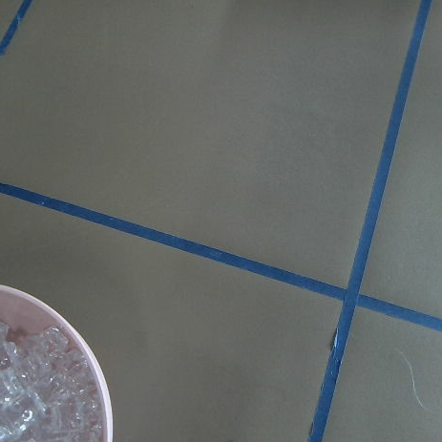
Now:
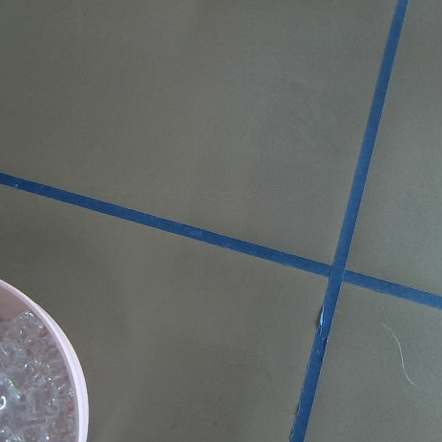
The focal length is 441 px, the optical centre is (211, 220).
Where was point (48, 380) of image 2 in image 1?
[72, 394]
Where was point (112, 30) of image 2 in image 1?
[137, 56]
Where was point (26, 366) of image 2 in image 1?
[51, 380]
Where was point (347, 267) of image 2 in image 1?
[360, 291]
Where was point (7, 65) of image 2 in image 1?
[36, 87]
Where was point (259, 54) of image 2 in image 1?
[278, 83]
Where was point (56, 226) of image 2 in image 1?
[80, 244]
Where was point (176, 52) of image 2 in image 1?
[198, 78]
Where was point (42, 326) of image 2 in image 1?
[67, 341]
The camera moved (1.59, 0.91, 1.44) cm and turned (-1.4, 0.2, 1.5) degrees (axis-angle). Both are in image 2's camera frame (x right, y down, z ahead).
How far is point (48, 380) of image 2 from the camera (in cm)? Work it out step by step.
In image 1: (72, 394)
Lens distortion: small
With the camera's turn undone = (72, 394) rotated by (1.4, -0.2, -1.5) degrees = (76, 385)
Shift in x = 76 - 48 = 28 px
Pixels from centre = 76 - 211 = -135 px
Depth = (focal length * move right - pixels from centre * move ahead) / shift = (441 * 1.59 - (-135) * 1.44) / 28 = (701.19 - (-194.4)) / 28 = 895.59 / 28 = 32.0 cm
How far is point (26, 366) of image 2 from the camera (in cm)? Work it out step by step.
In image 1: (51, 380)
Lens distortion: small
With the camera's turn undone = (51, 380) rotated by (1.4, -0.2, -1.5) degrees = (55, 372)
Shift in x = 55 - 26 = 29 px
Pixels from centre = 55 - 211 = -156 px
Depth = (focal length * move right - pixels from centre * move ahead) / shift = (441 * 1.59 - (-156) * 1.44) / 29 = (701.19 - (-224.64)) / 29 = 925.83 / 29 = 31.9 cm
